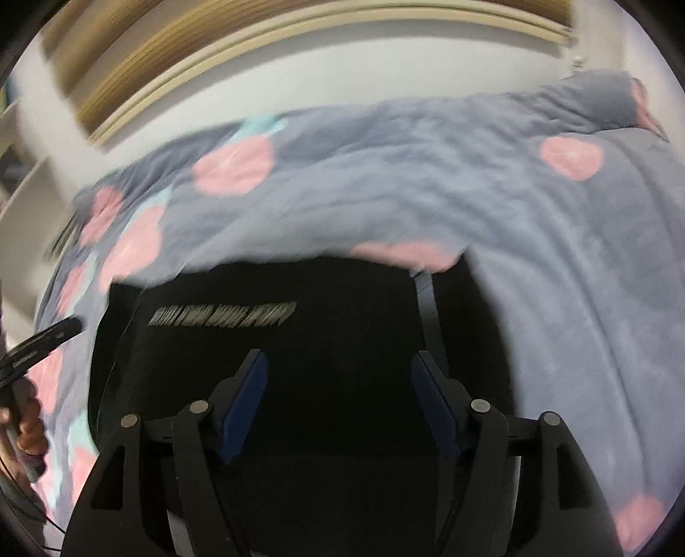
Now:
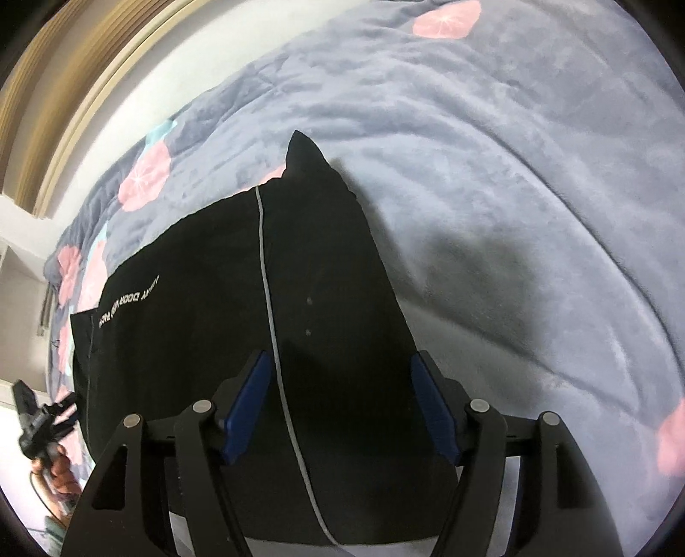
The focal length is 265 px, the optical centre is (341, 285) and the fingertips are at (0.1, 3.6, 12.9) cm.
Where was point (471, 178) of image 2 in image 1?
[562, 320]
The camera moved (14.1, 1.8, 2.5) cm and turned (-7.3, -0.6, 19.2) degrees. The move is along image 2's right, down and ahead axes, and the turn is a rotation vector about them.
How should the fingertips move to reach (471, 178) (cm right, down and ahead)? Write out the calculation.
Match in image 1: (562, 320)
Lens distortion: too large to triangulate
Depth ≈ 19.7 cm
Right of the camera ≈ 11.3 cm
Down from the camera ≈ -9.3 cm
From the fingertips = (right, down, depth) − fingertips = (11.3, -9.3, 19.7) − (0.1, 3.6, 12.9) = (11.2, -12.9, 6.8) cm
Between the fingers? no
